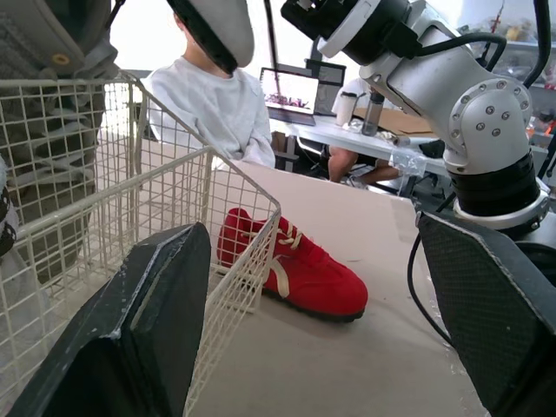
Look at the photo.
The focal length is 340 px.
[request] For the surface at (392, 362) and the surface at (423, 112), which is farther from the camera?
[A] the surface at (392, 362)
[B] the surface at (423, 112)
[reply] A
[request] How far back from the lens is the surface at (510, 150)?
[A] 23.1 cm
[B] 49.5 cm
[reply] A
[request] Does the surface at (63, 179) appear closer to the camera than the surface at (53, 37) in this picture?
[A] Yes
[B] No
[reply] B
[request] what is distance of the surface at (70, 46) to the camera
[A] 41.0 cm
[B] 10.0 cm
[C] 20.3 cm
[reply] C
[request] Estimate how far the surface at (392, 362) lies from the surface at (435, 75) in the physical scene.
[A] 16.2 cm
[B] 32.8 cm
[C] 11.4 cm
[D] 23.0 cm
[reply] D
